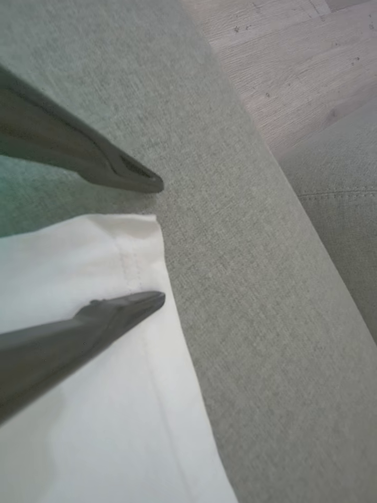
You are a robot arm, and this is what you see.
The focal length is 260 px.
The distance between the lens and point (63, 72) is 8.6 cm.
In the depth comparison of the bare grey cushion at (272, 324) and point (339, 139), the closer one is the bare grey cushion at (272, 324).
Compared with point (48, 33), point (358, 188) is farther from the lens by 14.8 cm.
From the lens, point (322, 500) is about 12.2 cm away.
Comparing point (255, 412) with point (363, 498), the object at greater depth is point (363, 498).
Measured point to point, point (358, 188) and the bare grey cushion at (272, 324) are 18.7 cm apart.
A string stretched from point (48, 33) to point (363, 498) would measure 25.9 cm.
